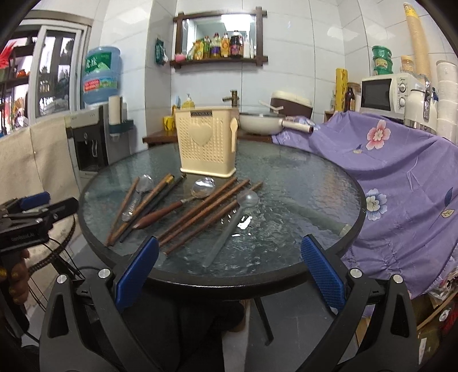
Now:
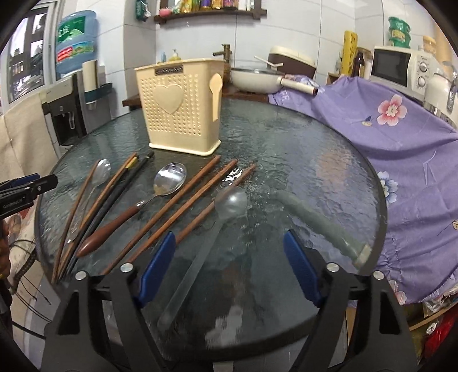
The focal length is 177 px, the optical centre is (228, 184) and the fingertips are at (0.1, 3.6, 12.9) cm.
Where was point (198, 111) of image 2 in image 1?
[222, 144]
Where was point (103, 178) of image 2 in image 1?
[148, 186]
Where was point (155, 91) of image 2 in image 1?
[190, 128]
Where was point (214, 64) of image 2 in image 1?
[233, 111]
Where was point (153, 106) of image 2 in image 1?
[187, 139]
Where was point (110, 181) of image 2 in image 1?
[154, 188]
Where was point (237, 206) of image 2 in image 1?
[252, 203]
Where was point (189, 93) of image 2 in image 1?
[215, 131]
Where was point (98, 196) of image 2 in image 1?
[145, 197]
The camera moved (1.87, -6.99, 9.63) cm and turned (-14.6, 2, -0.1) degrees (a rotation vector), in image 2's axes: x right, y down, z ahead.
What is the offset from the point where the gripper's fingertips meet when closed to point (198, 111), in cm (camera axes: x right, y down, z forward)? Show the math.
Same point in image 1: (222, 144)
Lens distortion: too large to triangulate
Estimated depth ~ 24.6 cm
Right of the camera ~ -4.6 cm
Down from the camera ~ -10.9 cm
From the fingertips = (right, down, depth) - fingertips = (-4.6, -10.9, 24.6) - (0.1, 3.6, 12.9) = (-4.7, -14.5, 11.7) cm
Would the fingertips close on that exact spot? no
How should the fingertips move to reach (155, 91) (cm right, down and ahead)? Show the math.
Same point in image 1: (190, 128)
Lens distortion: too large to triangulate
Estimated depth ~ 23.9 cm
Right of the camera ~ -11.9 cm
Down from the camera ~ -15.1 cm
From the fingertips = (right, down, depth) - fingertips = (-11.9, -15.1, 23.9) - (0.1, 3.6, 12.9) = (-12.0, -18.7, 11.0) cm
Would the fingertips close on that exact spot? no
